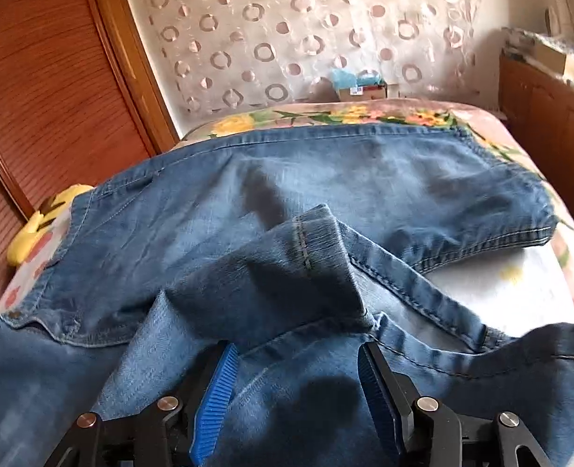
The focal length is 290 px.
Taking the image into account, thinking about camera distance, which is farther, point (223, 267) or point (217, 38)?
point (217, 38)

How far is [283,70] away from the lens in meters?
1.78

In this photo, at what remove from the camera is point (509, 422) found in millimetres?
51

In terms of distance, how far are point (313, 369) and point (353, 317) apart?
0.03 meters

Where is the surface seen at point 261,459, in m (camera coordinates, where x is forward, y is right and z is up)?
(0.093, -0.011, -0.089)

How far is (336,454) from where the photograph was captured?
3.52 inches

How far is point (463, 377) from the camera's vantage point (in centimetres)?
10.2

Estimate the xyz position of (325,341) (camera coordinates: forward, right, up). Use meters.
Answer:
(0.126, 0.017, -0.049)

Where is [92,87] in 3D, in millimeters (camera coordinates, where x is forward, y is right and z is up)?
(908, -788, 634)

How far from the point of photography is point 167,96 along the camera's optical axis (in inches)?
80.84

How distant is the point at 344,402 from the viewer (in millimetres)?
105

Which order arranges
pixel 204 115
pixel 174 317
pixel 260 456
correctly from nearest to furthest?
1. pixel 260 456
2. pixel 174 317
3. pixel 204 115

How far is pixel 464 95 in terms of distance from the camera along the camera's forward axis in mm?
1529

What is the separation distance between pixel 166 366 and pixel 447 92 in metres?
2.06

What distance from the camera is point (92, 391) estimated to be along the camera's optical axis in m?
0.13

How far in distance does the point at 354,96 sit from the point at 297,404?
175.8 cm

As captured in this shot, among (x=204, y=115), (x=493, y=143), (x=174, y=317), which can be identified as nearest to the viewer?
(x=174, y=317)

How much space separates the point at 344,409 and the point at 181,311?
8.4 centimetres

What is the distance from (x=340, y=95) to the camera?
160.6 centimetres

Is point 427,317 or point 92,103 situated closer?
point 427,317

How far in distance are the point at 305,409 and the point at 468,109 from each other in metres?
1.40

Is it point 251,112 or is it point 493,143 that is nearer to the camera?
point 493,143

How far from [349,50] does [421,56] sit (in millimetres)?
454
